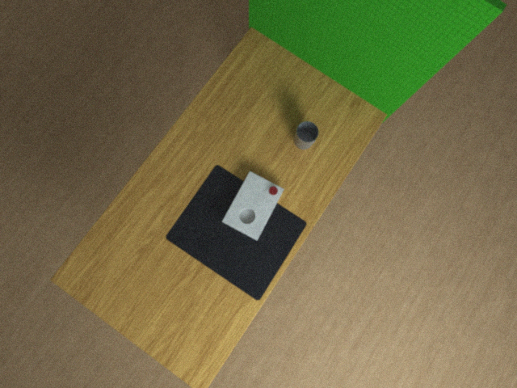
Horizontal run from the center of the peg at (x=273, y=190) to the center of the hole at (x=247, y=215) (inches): 4.7 inches
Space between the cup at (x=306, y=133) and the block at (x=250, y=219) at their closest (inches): 6.3 inches
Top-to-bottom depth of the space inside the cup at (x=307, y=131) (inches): 3.0 inches
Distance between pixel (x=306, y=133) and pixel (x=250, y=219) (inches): 14.3 inches
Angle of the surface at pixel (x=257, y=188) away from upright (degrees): 90 deg
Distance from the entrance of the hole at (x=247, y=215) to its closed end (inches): 0.7 inches
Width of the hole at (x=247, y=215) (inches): 2.1 inches
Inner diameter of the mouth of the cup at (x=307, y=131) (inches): 2.8 inches
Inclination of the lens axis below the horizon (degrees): 80 deg
